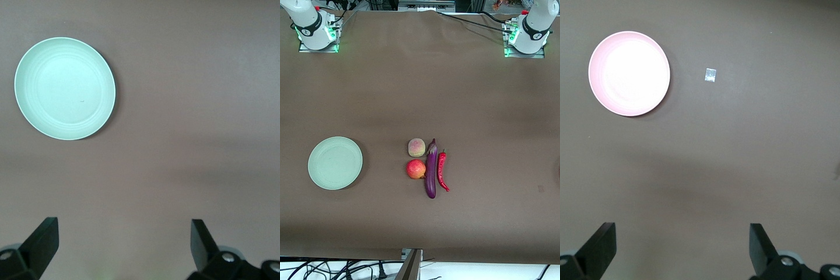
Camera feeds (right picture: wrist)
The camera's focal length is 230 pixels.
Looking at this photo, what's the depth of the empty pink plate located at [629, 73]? Estimated at 556 millimetres.
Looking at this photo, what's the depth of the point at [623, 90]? Estimated at 561 millimetres.
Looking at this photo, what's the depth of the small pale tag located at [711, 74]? Estimated at 555 millimetres.
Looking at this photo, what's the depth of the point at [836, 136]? Estimated at 562 millimetres.
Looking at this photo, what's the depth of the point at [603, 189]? Estimated at 597 millimetres.
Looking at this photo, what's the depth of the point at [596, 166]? Estimated at 591 millimetres.
